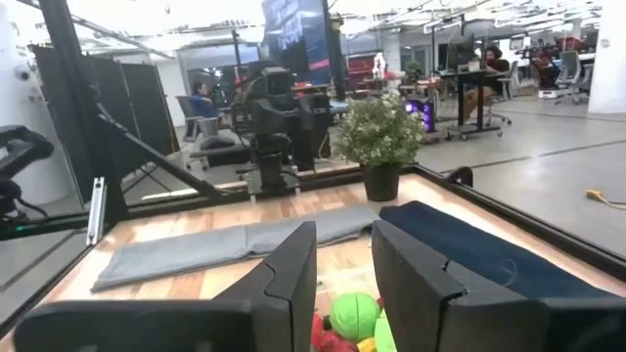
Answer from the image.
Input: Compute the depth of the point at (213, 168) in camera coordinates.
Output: about 107.8 centimeters
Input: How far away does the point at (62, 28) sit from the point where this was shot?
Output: about 60.5 centimeters
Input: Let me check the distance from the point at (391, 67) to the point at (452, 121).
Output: about 134.2 centimeters
